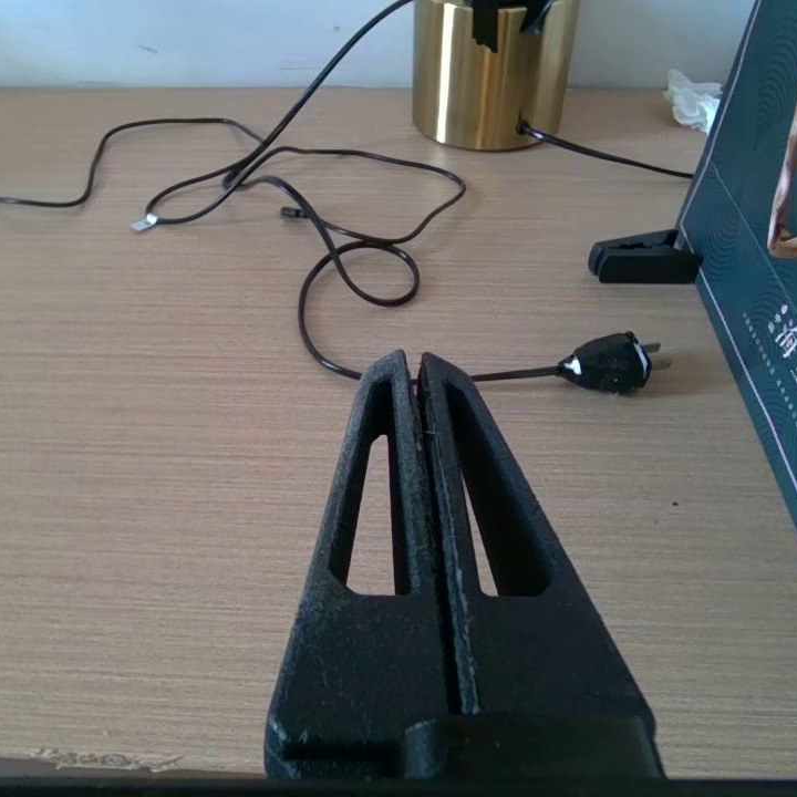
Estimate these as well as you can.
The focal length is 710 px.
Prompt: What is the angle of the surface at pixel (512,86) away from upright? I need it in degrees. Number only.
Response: 2

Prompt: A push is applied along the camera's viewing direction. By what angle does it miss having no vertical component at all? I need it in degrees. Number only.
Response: 48

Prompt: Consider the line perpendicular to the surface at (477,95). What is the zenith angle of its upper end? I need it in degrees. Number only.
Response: 89

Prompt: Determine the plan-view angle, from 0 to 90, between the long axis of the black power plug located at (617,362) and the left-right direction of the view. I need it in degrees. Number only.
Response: 15

